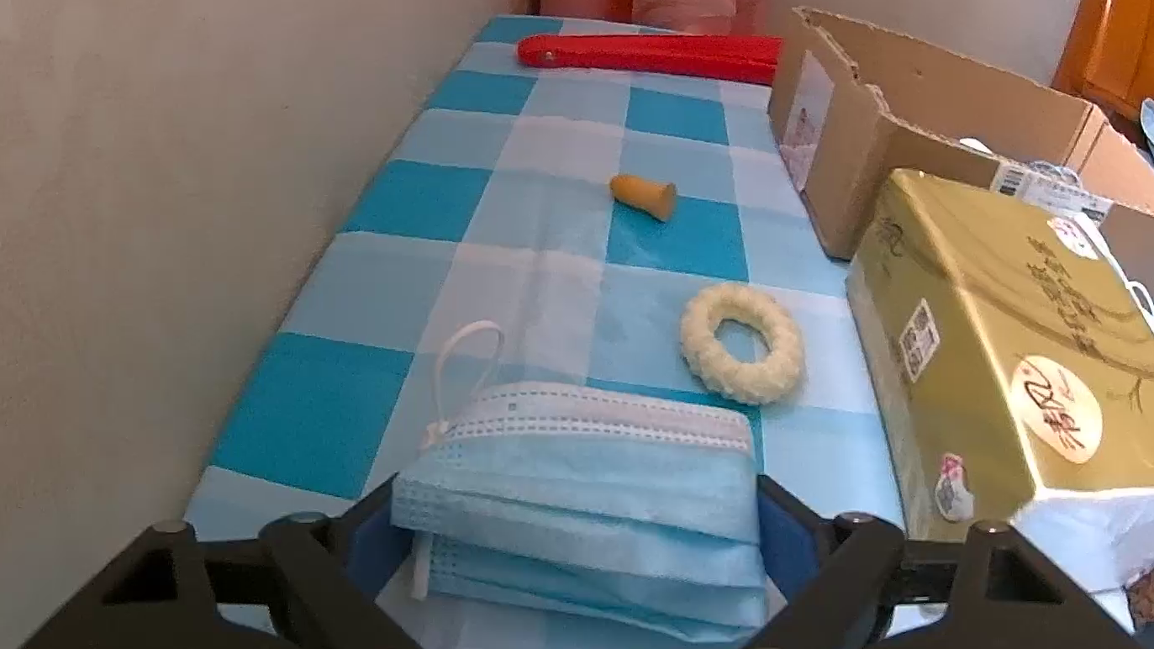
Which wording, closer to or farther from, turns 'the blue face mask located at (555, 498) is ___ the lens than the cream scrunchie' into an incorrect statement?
Farther from.
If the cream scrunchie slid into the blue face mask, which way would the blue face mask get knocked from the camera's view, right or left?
Left.
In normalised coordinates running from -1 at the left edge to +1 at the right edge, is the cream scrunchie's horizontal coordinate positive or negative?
Positive.
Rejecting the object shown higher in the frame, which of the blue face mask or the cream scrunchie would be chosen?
The blue face mask.
